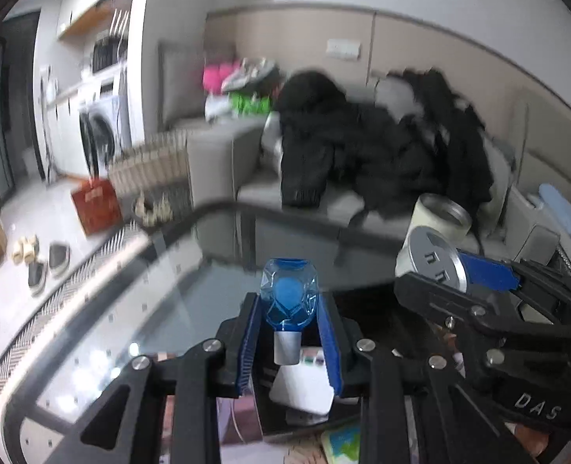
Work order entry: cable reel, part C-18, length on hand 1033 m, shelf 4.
Operator: What distance is there between the spot located at (x=434, y=263) and the black storage box located at (x=291, y=412)?
Robot: 16.4 centimeters
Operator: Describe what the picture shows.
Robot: Black gripper fingers are around a small blue and white item above an open black box on a glass table, with a sofa piled with dark clothes behind.
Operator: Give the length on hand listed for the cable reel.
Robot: 1033 m
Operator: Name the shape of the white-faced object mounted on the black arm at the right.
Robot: Round
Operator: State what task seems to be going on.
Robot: Moving a small blue item at a black box
